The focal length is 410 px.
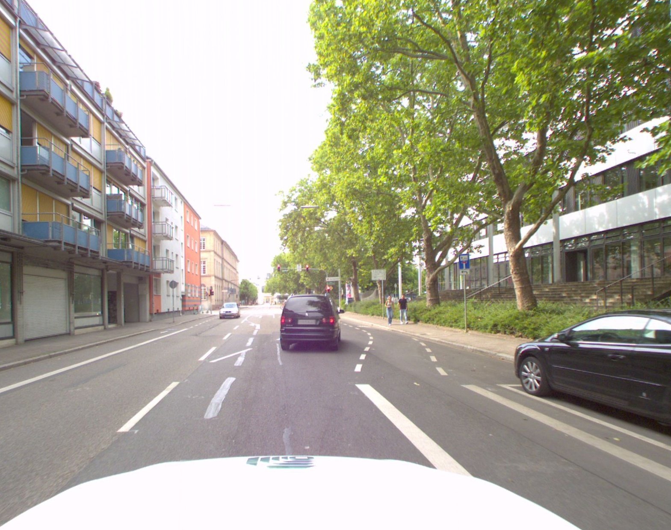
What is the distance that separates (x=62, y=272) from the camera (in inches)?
665

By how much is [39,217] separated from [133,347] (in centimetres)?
688

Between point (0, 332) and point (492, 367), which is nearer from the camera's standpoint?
point (492, 367)

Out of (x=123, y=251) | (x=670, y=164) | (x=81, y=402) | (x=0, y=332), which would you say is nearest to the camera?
(x=81, y=402)

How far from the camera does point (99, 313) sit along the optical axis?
21.1 m

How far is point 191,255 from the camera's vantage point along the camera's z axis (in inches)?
1815

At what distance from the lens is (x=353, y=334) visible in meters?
18.6

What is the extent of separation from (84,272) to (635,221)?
30.6m

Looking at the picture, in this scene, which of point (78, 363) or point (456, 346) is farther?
point (456, 346)

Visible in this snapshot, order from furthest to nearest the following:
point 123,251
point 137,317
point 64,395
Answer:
point 137,317 > point 123,251 > point 64,395

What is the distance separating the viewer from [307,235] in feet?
154

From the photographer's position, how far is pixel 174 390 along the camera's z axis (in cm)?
677

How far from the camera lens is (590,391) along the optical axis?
617 cm

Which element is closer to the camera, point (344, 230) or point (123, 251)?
point (123, 251)

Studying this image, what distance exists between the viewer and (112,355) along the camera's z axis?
37.8 ft

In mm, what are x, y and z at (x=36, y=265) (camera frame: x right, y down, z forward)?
(-11913, -13, 14883)

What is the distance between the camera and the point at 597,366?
5879 mm

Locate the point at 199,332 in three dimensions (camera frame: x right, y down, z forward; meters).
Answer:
(-7.31, 3.51, 20.92)

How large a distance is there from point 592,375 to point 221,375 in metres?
6.16

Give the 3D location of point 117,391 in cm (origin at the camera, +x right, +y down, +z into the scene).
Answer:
(-380, 217, 657)

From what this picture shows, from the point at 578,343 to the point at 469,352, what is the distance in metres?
6.67

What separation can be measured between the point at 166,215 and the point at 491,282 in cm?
2740

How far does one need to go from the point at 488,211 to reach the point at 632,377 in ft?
50.8
